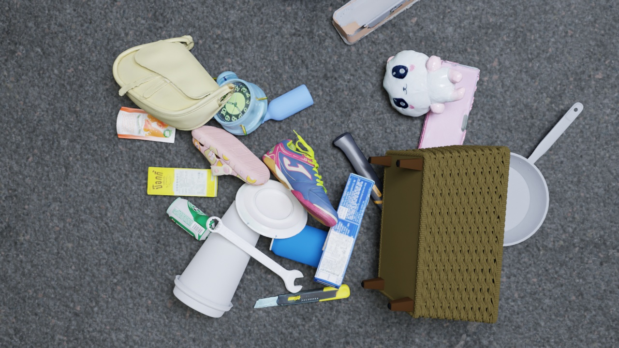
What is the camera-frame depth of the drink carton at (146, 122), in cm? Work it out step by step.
Edge pixels: (116, 123), (175, 129)
Real size across the line of sight ~ 13.1 cm
Apparent size = sqrt((175 - 116)**2 + (129 - 123)**2) = 59 px
Focal length ~ 440 px
Depth = focal length * real size / apparent size = 440 * 13.1 / 59 = 97.7 cm
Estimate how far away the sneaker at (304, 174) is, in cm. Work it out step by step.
Edge pixels: (273, 147), (337, 222)
Real size across the line of sight ~ 19.9 cm
Apparent size = sqrt((337 - 273)**2 + (222 - 147)**2) = 99 px
Depth = focal length * real size / apparent size = 440 * 19.9 / 99 = 88.4 cm
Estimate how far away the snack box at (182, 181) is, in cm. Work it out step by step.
Edge pixels: (147, 180), (217, 183)
Real size across the line of sight ~ 15.4 cm
Apparent size = sqrt((217 - 147)**2 + (183 - 180)**2) = 70 px
Depth = focal length * real size / apparent size = 440 * 15.4 / 70 = 96.8 cm
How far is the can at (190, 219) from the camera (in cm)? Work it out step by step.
Edge pixels: (171, 204), (209, 233)
Real size across the line of sight ~ 10.4 cm
Apparent size = sqrt((209 - 171)**2 + (233 - 204)**2) = 48 px
Depth = focal length * real size / apparent size = 440 * 10.4 / 48 = 95.3 cm
